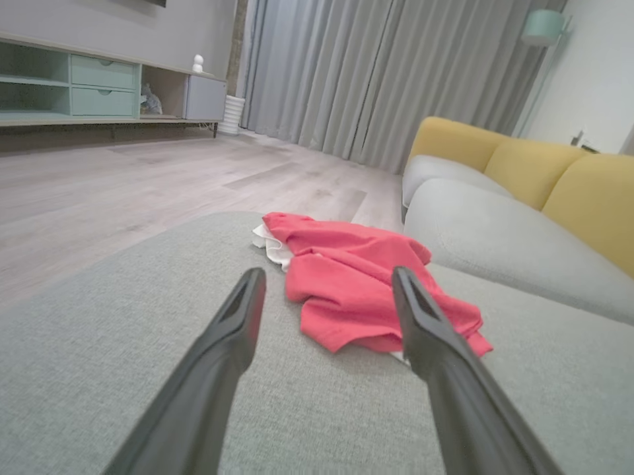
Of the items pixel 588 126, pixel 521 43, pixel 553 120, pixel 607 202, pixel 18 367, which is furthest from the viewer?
pixel 521 43

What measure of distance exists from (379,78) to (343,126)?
0.59m

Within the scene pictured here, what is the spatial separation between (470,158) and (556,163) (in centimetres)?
114.9

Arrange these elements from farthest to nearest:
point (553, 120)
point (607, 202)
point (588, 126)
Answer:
point (553, 120), point (588, 126), point (607, 202)

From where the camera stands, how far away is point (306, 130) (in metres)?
3.73

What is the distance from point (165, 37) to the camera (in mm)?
2433

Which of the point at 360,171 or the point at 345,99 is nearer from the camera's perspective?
the point at 360,171

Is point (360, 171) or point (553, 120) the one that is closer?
point (553, 120)

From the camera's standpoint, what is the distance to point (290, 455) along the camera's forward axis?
0.17 m

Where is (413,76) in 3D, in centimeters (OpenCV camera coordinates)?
(98.3, -164.9, 332.2)

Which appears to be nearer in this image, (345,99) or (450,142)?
(450,142)

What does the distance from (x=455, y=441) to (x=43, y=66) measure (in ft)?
7.11

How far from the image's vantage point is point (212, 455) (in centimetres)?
6.0

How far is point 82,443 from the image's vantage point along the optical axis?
0.16 metres

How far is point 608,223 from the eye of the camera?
1.03 metres

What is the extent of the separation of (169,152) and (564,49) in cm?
318.7

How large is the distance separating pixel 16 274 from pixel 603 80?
9.551ft

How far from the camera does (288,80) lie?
11.816 ft

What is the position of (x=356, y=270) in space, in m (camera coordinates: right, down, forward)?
(0.036, 0.030, 0.290)

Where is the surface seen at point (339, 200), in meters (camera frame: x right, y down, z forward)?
(0.141, -0.228, 2.034)

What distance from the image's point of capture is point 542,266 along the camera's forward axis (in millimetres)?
661

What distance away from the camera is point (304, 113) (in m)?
3.67

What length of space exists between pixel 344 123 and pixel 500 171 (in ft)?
6.17
